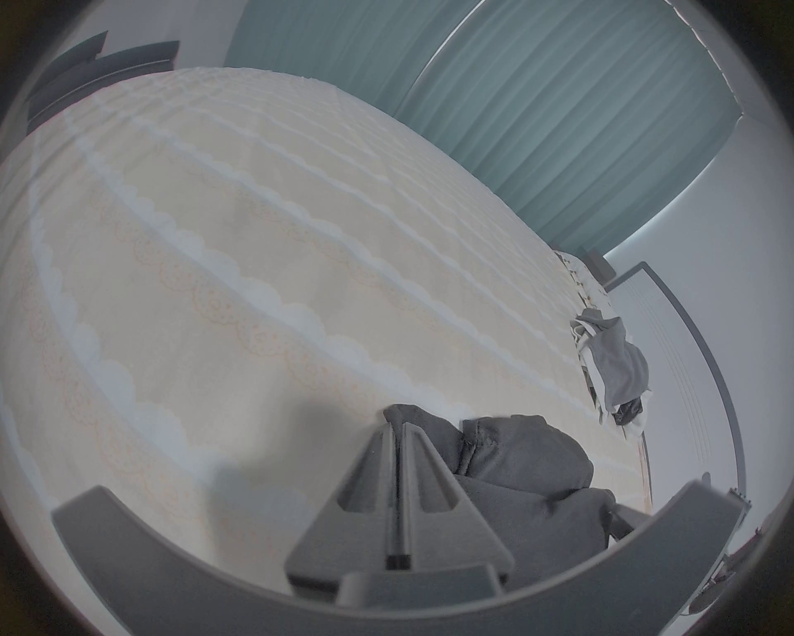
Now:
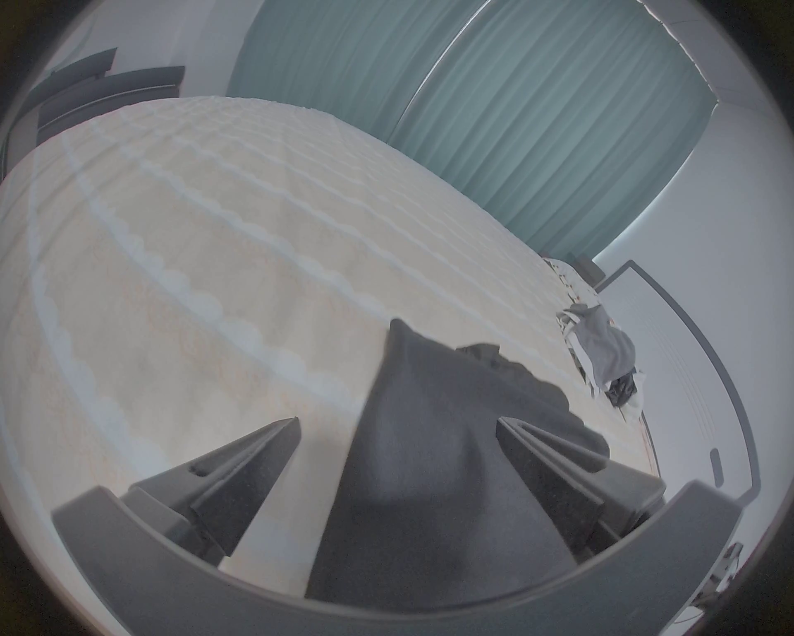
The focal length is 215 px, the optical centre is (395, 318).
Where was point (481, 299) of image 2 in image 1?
[498, 319]
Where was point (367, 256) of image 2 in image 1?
[350, 271]
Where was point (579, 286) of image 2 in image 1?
[591, 285]
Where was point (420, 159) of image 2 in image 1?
[430, 136]
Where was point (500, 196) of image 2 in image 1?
[513, 182]
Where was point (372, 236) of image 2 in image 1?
[361, 236]
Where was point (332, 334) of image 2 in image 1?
[286, 421]
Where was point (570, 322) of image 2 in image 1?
[584, 334]
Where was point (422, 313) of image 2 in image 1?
[423, 359]
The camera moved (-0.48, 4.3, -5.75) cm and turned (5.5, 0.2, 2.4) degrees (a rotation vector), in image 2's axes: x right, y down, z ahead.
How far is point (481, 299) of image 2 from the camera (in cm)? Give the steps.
Same point in image 1: (498, 319)
Lens distortion: small
Without the rotation = (498, 319) rotated by (-5.5, -0.2, -2.4) degrees = (498, 335)
Shift in y = 335 - 299 = 36 px
Pixels from centre = 335 - 318 = 17 px
Depth = (focal length * move down - pixels from centre * move ahead) / shift = (215 * 4.3 - 17 * (-5.75)) / 36 = (924.5 - (-97.75)) / 36 = 1022.25 / 36 = 28.4 cm
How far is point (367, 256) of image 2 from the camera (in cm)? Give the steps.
Same point in image 1: (350, 271)
Lens distortion: small
Without the rotation = (350, 271) rotated by (-5.5, -0.2, -2.4) degrees = (348, 294)
Shift in y = 294 - 256 = 38 px
Pixels from centre = 294 - 318 = -24 px
Depth = (focal length * move down - pixels from centre * move ahead) / shift = (215 * 4.3 - (-24) * (-5.75)) / 38 = (924.5 - 138) / 38 = 786.5 / 38 = 20.7 cm
